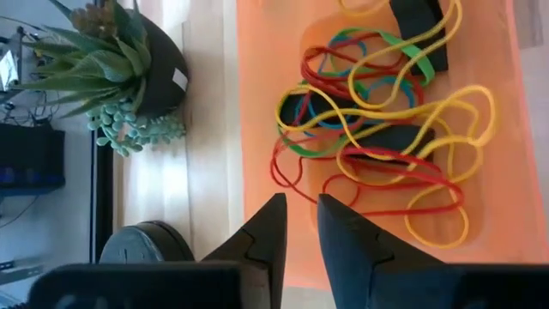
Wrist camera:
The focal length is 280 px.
The camera's distance to the spot at (519, 37) comes out to 15 centimetres.
When the spot at (335, 15) and the spot at (449, 119) are compared by distance to the camera, the closer is the spot at (449, 119).
The distance from the spot at (449, 119) to the spot at (335, 15) is 11 centimetres.
The camera is separated from the spot at (435, 297) by 4 centimetres.
In camera coordinates, the spot at (22, 216) has a depth of 246 centimetres.
Checking the spot at (431, 47) against the spot at (120, 114), the farther from the camera turns out to be the spot at (120, 114).
